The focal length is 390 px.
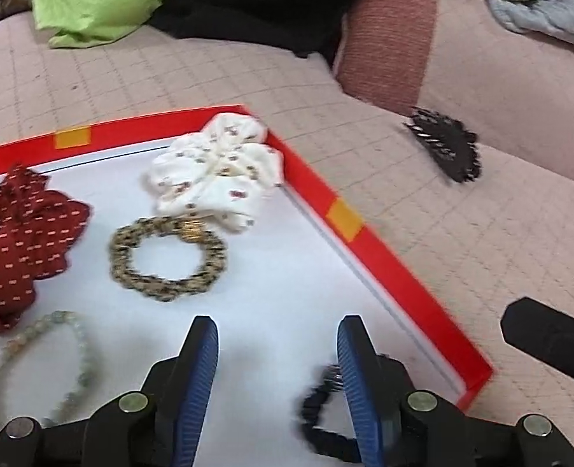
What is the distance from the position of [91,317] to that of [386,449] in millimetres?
154

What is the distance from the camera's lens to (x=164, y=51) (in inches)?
15.28

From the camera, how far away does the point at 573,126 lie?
18.11 inches

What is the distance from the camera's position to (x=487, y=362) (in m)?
0.170

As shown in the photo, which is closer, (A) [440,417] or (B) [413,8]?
(A) [440,417]

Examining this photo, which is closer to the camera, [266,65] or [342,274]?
[342,274]

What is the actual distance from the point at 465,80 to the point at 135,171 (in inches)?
16.61

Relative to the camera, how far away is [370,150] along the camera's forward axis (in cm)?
36.4

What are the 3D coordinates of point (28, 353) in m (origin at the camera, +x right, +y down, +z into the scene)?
(-0.118, 0.056, 0.145)

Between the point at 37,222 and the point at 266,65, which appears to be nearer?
the point at 37,222

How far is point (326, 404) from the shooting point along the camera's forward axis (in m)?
0.171

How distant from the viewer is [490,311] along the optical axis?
0.247 meters

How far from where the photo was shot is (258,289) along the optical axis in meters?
0.209

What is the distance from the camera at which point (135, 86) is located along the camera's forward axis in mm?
334

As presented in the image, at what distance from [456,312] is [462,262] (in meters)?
0.053

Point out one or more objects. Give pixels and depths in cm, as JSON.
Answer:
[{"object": "tray", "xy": [384, 246], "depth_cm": 21.6}]

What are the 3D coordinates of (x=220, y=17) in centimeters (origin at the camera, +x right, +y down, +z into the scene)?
(-8.1, -26.5, 42.5)

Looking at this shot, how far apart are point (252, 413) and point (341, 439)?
0.041m
